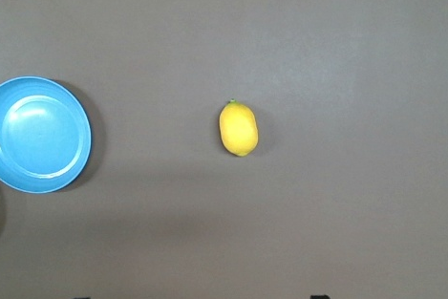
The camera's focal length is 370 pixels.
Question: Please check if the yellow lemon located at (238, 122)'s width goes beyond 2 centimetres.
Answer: Yes

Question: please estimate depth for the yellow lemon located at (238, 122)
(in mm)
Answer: 570 millimetres, roughly.

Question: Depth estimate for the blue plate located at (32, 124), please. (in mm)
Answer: Maybe 635 millimetres.

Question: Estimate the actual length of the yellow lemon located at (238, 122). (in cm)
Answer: Estimated 8.3 centimetres.

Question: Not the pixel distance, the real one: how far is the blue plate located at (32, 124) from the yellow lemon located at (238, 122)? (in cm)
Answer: ~36.0 centimetres

